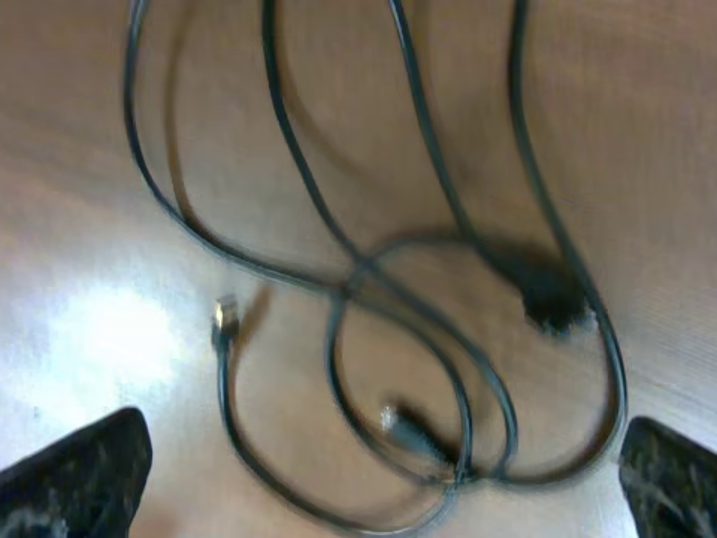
- Between pixel 659,456 and pixel 153,172, which is nearer the lens?
- pixel 659,456
- How far is pixel 686,42 located from pixel 153,172?
- 11.3 inches
- How much distance separates the camera from pixel 510,378?
- 9.7 inches
- Tell me the distance between the camera and pixel 541,220.
- 8.9 inches
- 20 inches — is pixel 233,347 closer than that to the camera?
- yep
- How far is pixel 510,378 away from pixel 233,347?
- 6.5 inches
- What's the camera depth reading for pixel 118,299?
- 13.0 inches
